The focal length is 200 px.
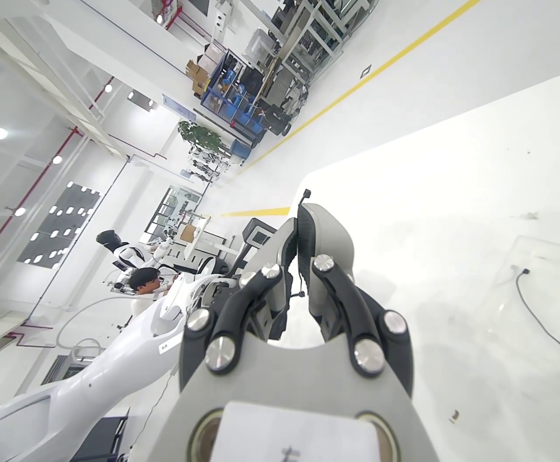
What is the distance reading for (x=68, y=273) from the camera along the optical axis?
470.8cm

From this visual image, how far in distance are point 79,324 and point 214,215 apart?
11.786 feet

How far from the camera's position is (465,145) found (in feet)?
0.91

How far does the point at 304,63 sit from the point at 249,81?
1186 mm

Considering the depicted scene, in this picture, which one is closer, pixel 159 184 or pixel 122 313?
pixel 122 313

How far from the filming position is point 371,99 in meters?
1.85

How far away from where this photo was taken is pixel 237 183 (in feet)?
15.82

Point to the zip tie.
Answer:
(306, 193)

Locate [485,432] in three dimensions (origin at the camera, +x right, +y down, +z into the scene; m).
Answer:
(0.158, 0.181, 0.160)

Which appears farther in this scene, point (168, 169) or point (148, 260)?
point (168, 169)

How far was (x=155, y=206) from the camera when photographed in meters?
5.60

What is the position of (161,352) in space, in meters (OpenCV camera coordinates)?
(-0.158, 0.159, 0.227)

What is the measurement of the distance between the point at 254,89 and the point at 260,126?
2.619 ft

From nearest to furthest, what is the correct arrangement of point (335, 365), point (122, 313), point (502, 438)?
1. point (335, 365)
2. point (502, 438)
3. point (122, 313)

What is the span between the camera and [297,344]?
1.189ft

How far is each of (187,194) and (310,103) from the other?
447.0 cm

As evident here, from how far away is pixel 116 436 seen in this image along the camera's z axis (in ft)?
11.51

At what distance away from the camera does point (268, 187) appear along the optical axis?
10.050ft
